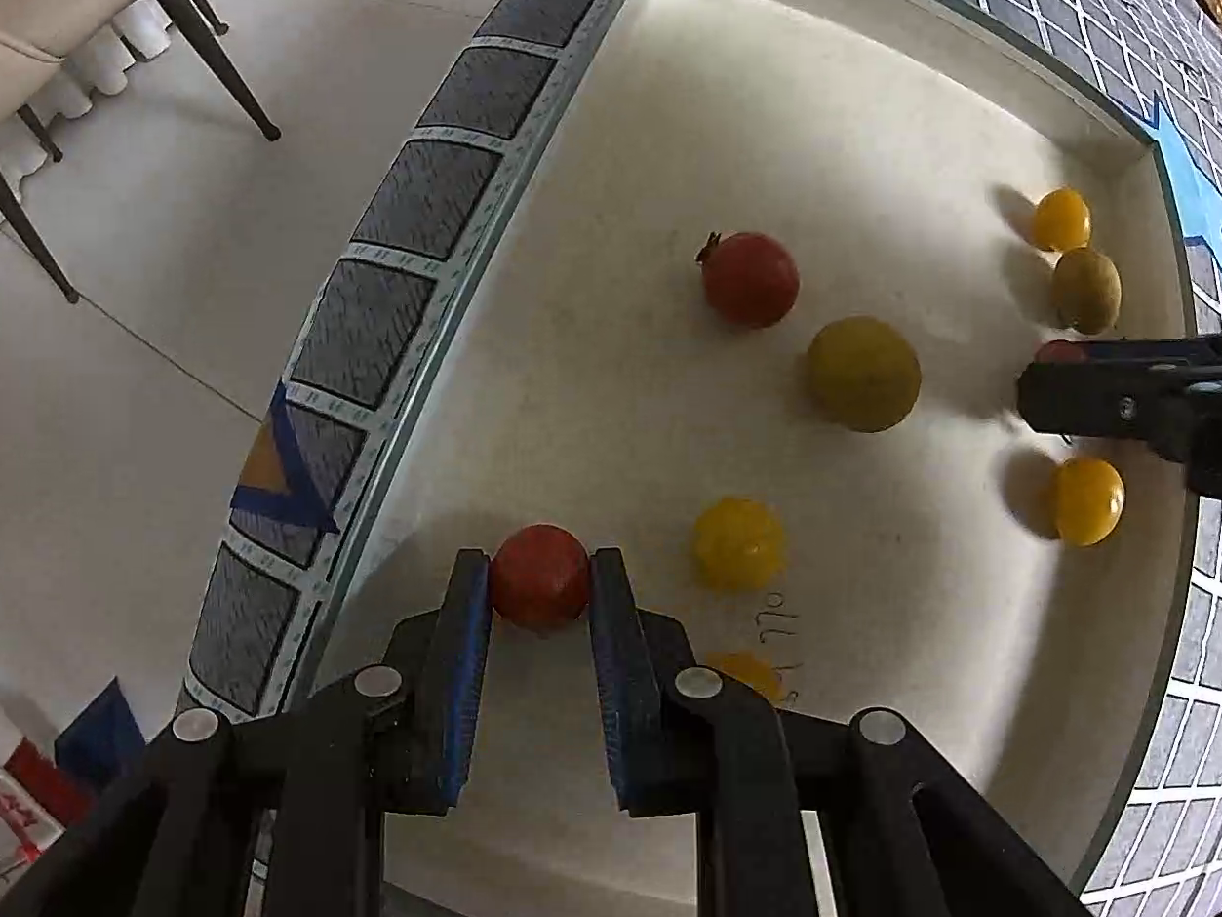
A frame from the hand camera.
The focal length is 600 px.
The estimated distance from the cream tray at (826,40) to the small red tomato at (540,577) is 19.3 cm.
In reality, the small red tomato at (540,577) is 1.9 cm wide.
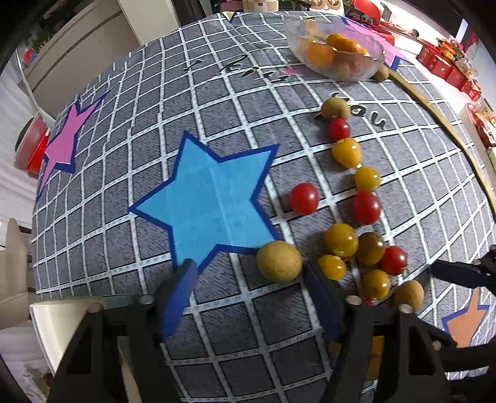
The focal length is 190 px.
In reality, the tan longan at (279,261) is 2.6 cm wide.
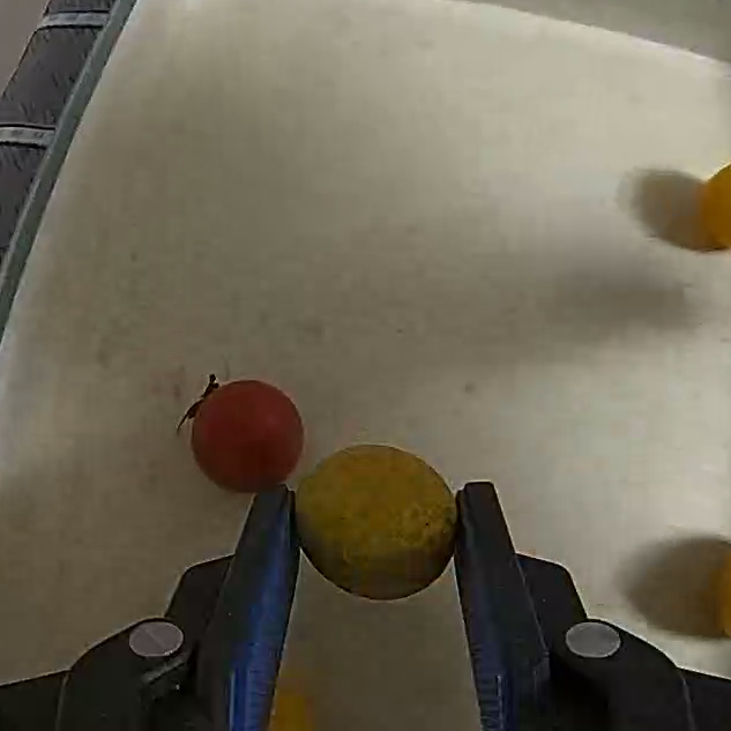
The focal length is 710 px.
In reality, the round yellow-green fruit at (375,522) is 2.5 cm wide.
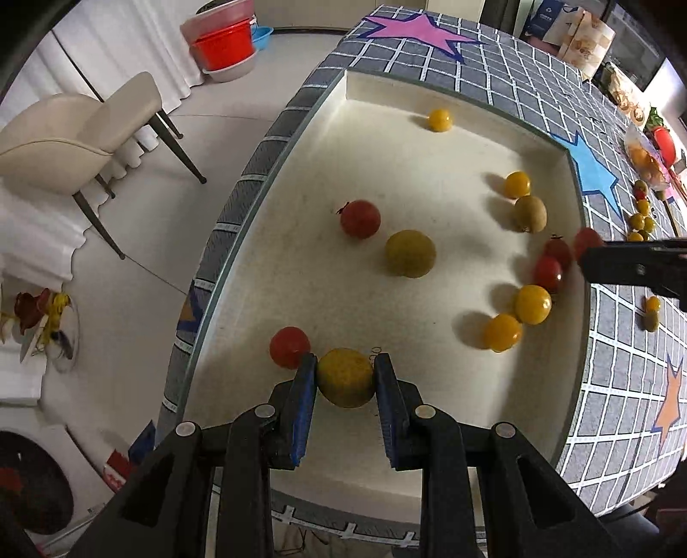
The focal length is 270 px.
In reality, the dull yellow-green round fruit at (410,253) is 2.7 cm wide.
